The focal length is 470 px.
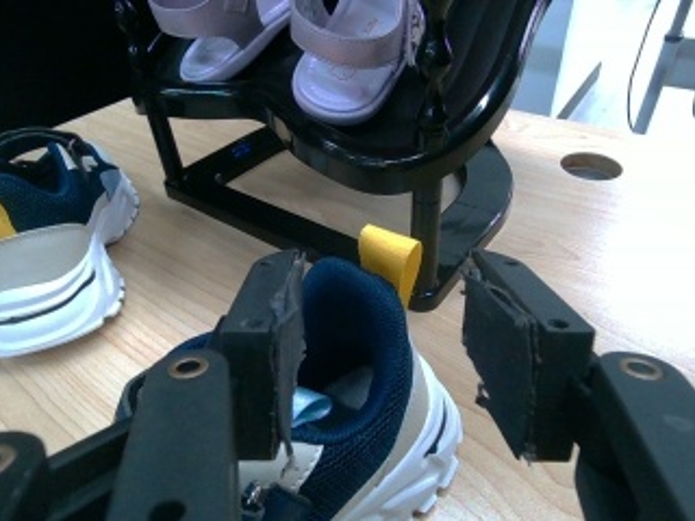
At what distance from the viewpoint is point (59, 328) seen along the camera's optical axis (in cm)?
27.6

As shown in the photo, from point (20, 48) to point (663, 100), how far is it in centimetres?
218.7

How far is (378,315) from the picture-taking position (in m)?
0.160

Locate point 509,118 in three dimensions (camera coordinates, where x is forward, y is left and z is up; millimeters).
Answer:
(492, -169, 148)

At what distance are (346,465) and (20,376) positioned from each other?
0.755 ft

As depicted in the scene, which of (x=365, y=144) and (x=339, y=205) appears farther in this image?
(x=339, y=205)

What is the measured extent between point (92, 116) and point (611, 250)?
58.2 cm

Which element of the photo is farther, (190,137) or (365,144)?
(190,137)

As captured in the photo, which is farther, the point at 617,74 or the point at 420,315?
the point at 617,74

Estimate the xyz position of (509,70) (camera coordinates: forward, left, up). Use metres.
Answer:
(0.241, -0.083, 0.097)

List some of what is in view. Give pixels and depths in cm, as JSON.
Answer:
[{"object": "sneaker", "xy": [352, 380], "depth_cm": 19.9}, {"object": "rack", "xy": [342, 140], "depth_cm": 24.3}]

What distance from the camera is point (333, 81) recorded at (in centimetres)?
25.4

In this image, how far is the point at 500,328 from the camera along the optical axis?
0.279 ft

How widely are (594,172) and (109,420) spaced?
1.340ft

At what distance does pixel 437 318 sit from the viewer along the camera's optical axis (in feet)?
0.948

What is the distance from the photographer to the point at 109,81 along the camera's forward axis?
74.6 centimetres

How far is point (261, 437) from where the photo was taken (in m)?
0.077

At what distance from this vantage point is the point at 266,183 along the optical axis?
0.422 meters
